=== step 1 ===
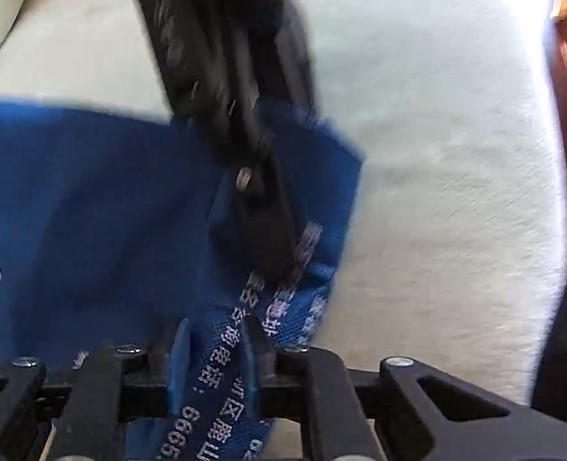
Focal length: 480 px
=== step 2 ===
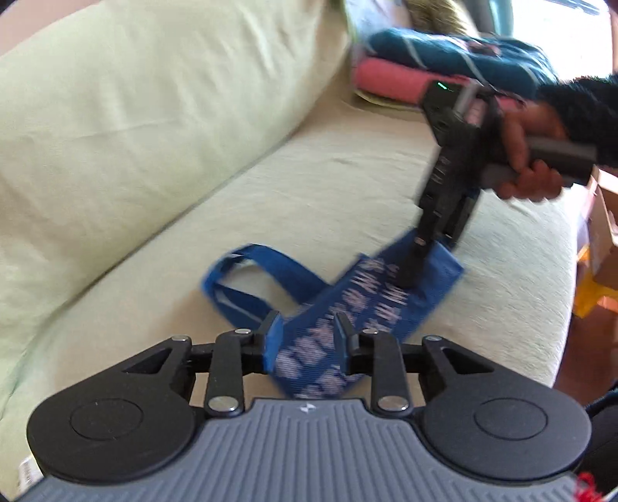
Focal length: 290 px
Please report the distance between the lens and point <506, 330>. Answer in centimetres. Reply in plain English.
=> Roughly 18.4 centimeters.
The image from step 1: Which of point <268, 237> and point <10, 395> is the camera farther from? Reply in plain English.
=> Point <268, 237> is deeper.
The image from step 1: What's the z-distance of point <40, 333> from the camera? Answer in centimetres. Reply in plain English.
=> Roughly 17.4 centimeters from the viewpoint.
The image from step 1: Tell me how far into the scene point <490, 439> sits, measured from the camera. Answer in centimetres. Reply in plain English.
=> Point <490, 439> sits about 6.6 centimeters away.
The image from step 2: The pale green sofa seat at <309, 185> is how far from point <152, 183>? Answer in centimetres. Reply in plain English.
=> About 22.5 centimeters apart.
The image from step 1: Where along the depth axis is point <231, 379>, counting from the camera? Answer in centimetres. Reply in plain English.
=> Looks like 15.7 centimeters.
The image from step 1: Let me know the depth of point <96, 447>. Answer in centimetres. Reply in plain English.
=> Roughly 6.3 centimeters.
